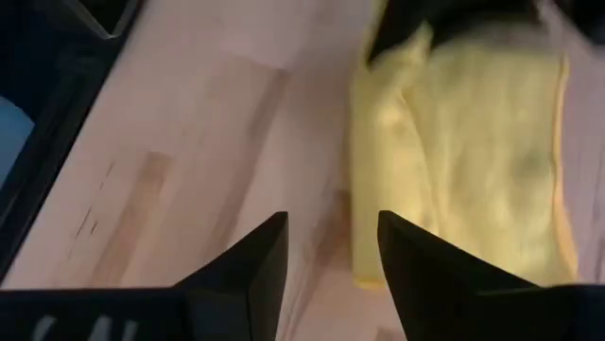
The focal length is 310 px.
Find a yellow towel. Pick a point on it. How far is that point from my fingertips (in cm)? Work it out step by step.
Where the fingertips would meet: at (335, 224), depth ~ 10.9 cm
Yellow towel: at (457, 103), depth ~ 17.5 cm
Ahead = object depth - fingertip depth = 17.5 - 10.9 = 6.6 cm
Right of the fingertips ~ 7.6 cm
Down from the fingertips ~ -5.7 cm
Straight-line distance = sqrt(ahead**2 + right**2 + down**2) = sqrt(6.6**2 + 7.6**2 + (-5.7)**2) = 11.6 cm
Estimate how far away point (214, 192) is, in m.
0.163
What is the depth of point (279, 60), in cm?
18.0
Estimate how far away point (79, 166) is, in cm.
15.9
